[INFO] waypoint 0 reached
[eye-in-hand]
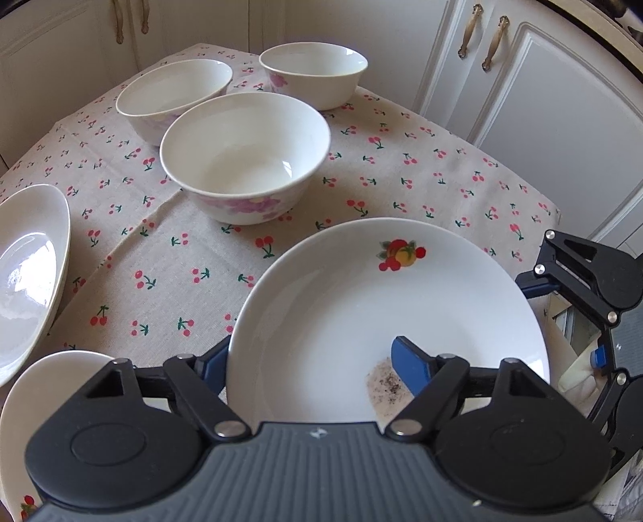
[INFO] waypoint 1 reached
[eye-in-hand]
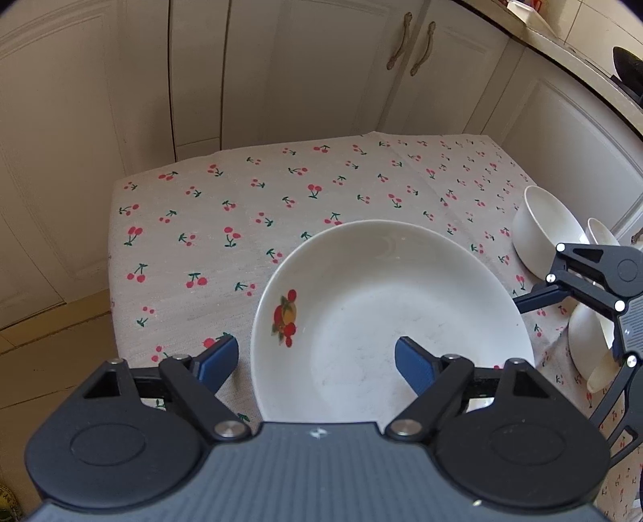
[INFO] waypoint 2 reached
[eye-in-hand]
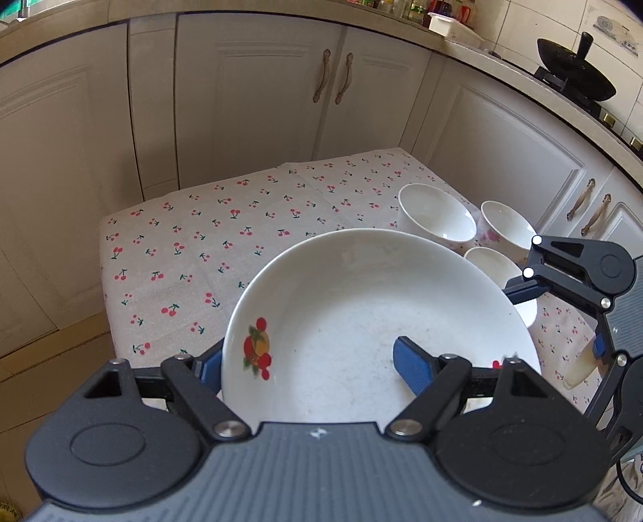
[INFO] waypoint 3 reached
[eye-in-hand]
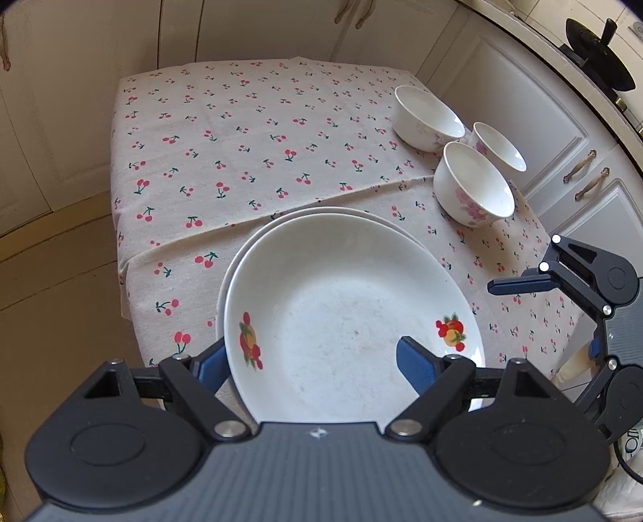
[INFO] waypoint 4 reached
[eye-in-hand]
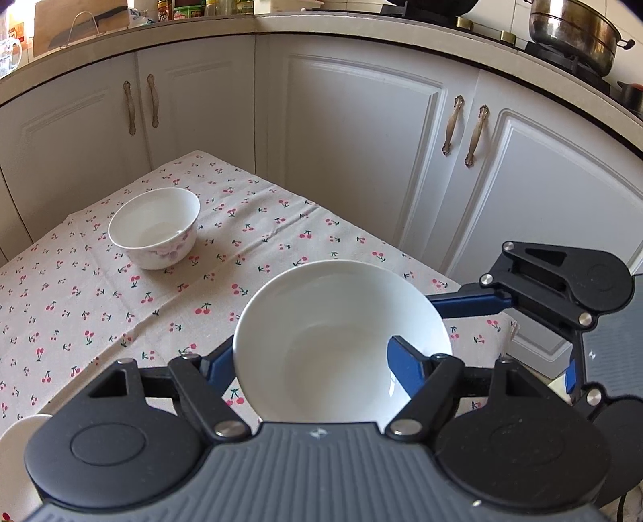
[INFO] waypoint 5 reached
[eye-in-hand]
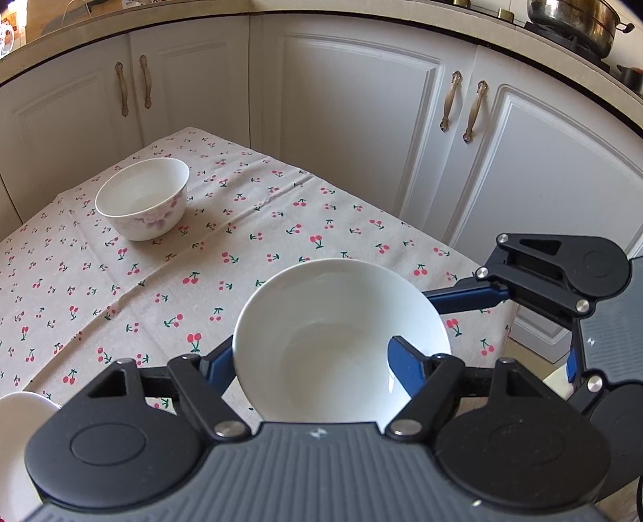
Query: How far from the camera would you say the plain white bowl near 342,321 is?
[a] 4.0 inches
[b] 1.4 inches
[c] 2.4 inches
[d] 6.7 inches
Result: [d]
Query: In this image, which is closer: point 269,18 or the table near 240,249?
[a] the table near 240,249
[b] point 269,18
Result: [a]
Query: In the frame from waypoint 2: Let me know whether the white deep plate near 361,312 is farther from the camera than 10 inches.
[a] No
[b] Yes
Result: [a]
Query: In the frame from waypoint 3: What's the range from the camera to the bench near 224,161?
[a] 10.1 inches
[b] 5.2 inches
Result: [a]
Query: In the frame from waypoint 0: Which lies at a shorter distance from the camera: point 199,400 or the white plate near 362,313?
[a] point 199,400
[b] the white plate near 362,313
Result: [a]
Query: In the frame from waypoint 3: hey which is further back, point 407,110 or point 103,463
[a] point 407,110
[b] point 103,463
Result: [a]
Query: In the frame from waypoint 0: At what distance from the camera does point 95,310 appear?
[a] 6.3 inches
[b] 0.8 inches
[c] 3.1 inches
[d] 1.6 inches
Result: [a]
